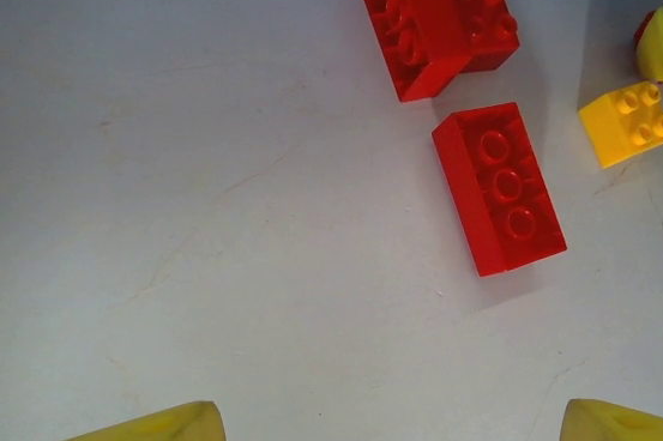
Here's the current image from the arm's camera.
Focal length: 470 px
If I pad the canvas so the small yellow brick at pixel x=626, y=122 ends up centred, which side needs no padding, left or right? left
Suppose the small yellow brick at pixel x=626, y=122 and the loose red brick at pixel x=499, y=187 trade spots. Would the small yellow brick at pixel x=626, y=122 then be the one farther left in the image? yes
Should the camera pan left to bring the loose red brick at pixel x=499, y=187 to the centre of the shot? no
